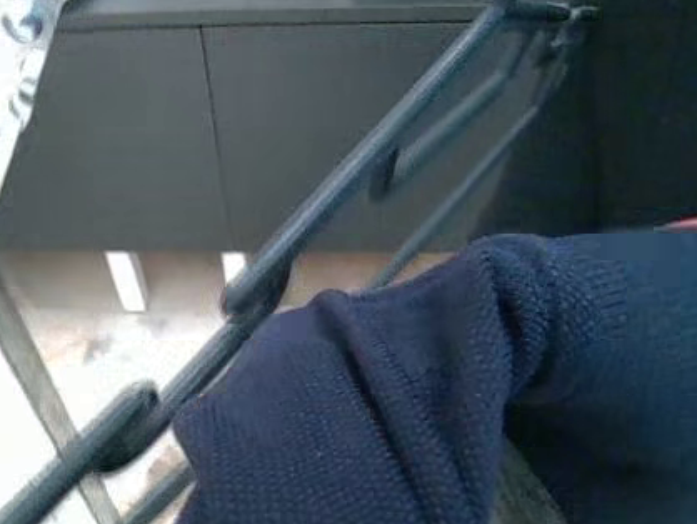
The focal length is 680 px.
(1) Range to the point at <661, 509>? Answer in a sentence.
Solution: From where the picture was taken, the point at <661, 509> is about 7.8 cm away.
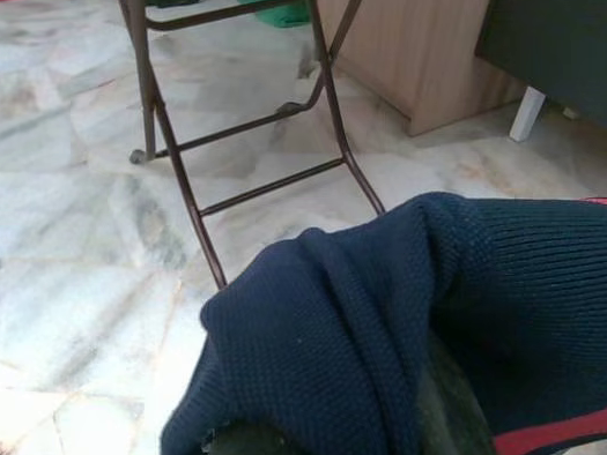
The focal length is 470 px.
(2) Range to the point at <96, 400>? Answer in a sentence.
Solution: From where the picture was taken, the point at <96, 400> is about 80.3 cm away.
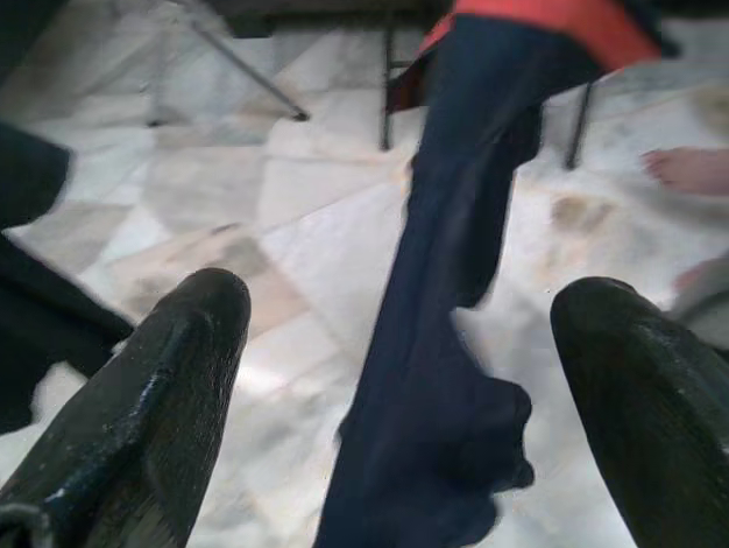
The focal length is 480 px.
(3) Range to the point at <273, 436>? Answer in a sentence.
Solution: From where the picture was taken, the point at <273, 436> is about 81.8 cm away.
